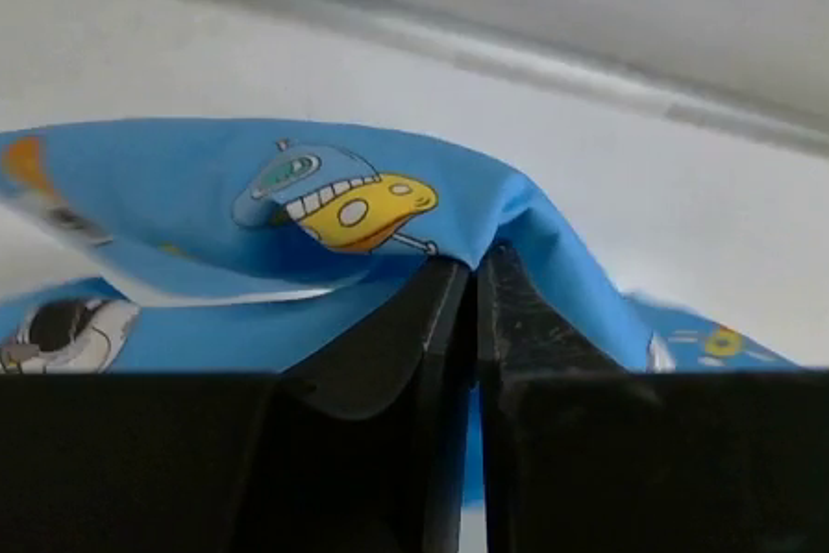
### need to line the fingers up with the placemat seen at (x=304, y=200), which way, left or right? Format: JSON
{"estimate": "left"}

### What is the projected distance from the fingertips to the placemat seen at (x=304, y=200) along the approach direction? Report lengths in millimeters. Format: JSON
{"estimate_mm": 7}

